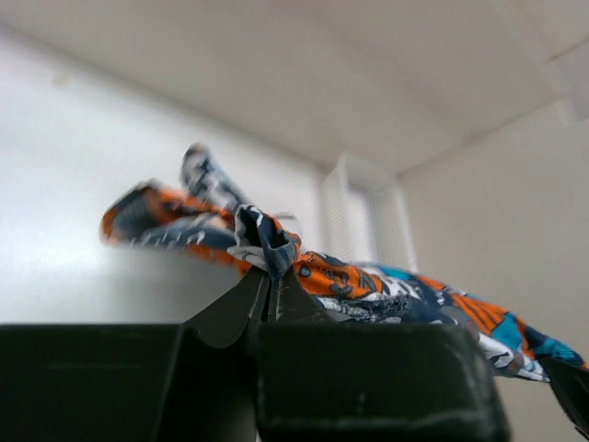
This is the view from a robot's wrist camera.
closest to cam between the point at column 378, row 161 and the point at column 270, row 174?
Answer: The point at column 270, row 174
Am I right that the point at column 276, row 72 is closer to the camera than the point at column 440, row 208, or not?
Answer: Yes
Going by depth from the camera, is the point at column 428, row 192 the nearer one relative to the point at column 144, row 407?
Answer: No
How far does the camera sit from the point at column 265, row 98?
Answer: 75.6 cm
